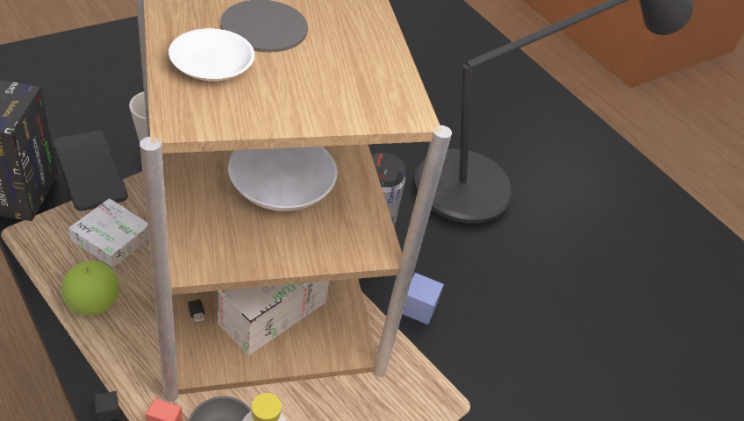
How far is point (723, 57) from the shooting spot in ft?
9.754

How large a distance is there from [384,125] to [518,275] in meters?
0.522

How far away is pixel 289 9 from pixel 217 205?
9.23 inches

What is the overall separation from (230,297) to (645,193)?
74.9 centimetres

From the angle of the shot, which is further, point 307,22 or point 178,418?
point 178,418

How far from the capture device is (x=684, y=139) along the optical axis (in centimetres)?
259.4

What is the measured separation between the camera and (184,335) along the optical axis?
1017mm

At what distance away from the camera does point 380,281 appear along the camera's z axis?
1.139 metres

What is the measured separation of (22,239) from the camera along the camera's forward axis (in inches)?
43.38

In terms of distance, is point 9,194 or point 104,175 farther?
point 104,175

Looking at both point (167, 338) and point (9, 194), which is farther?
point (9, 194)

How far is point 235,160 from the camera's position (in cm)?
92.5

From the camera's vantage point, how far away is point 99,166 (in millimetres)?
1205

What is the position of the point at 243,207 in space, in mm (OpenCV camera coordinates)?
(-146, -4, 912)

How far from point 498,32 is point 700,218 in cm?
56.3

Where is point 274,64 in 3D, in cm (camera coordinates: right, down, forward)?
(-9.5, -14.2, 77.7)

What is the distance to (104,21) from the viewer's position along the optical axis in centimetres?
260.3
